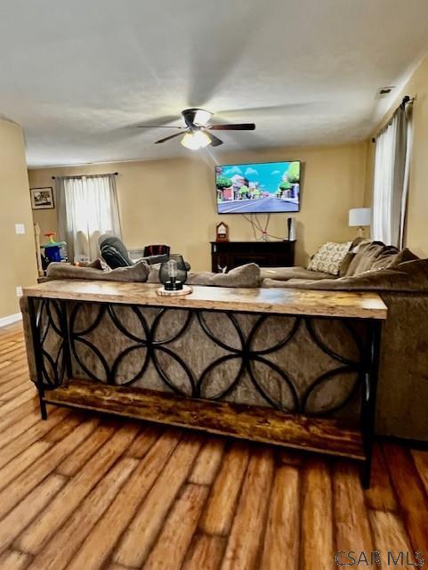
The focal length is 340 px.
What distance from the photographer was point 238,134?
184 inches

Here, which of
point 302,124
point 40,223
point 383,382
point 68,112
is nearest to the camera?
point 383,382

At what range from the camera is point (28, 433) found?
1973 millimetres

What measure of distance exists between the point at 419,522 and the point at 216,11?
2716 mm

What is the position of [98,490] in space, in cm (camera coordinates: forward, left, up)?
(153, 53, -93)

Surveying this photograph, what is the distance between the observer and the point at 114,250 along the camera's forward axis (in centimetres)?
349

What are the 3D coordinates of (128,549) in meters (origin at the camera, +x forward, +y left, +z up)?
(1.25, 0.32, -0.98)

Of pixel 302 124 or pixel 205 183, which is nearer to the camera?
pixel 302 124

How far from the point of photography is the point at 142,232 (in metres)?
6.63

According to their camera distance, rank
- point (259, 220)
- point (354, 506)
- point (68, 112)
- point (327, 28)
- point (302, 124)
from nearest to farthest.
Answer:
point (354, 506) < point (327, 28) < point (68, 112) < point (302, 124) < point (259, 220)

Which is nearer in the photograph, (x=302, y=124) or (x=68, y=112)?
(x=68, y=112)

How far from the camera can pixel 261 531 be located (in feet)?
4.32

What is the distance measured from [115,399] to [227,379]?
688 millimetres

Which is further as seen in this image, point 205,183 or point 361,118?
point 205,183

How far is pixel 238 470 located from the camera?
64.6 inches

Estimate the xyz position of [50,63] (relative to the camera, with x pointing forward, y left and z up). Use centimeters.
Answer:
(251, 122, 165)

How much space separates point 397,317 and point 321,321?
1.18ft

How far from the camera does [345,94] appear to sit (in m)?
3.30

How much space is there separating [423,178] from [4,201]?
4.39 metres

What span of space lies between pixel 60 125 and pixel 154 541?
14.2 ft

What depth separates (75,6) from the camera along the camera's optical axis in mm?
1877

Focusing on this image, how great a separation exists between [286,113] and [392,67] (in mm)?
1282

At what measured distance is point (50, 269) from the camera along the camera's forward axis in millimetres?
2338
